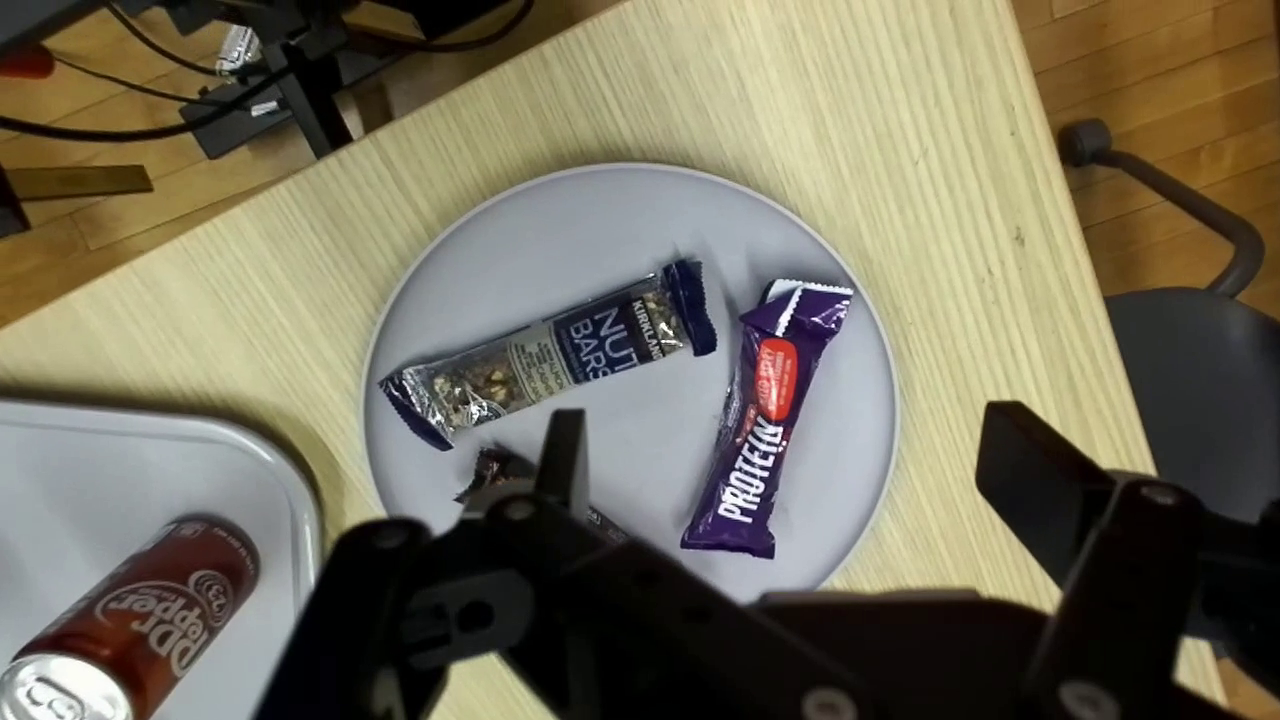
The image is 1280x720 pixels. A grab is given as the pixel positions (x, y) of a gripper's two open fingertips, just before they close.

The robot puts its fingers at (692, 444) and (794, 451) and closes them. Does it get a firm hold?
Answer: Yes

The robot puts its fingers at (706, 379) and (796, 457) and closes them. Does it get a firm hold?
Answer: Yes

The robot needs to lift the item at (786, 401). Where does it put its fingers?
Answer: [[705, 406], [801, 425]]

